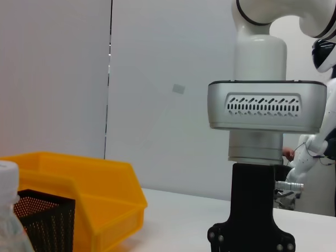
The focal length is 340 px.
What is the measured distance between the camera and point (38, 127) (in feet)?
2.204

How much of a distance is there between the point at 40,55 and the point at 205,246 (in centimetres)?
46.2

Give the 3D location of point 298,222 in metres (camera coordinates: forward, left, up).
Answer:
(0.678, -0.259, -0.191)

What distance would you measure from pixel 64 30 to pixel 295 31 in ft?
6.352

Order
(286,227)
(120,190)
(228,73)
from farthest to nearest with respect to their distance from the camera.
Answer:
(228,73) > (286,227) > (120,190)

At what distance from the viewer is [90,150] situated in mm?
847

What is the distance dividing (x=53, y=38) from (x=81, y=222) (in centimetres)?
42.8

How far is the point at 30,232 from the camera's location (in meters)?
0.303

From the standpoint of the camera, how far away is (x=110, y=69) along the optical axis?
88.6 centimetres

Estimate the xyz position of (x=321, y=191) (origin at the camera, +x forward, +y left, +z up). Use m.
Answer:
(2.305, -1.035, -0.442)

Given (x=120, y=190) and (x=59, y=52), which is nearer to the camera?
(x=120, y=190)

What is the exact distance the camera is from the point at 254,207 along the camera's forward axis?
315mm

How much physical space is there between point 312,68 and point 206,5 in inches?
66.74

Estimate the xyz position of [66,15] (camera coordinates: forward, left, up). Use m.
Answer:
(0.719, 0.213, 0.231)

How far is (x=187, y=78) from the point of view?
2.729ft

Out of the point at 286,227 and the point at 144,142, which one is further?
the point at 144,142

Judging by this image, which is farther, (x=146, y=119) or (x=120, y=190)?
(x=146, y=119)

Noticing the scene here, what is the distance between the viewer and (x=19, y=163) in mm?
544

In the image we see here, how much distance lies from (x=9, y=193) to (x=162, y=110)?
0.692 meters

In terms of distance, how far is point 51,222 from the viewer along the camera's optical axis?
12.80 inches

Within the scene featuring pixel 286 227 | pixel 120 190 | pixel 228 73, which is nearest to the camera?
pixel 120 190

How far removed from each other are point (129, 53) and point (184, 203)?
39.8 cm

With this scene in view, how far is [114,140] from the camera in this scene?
2.938 feet
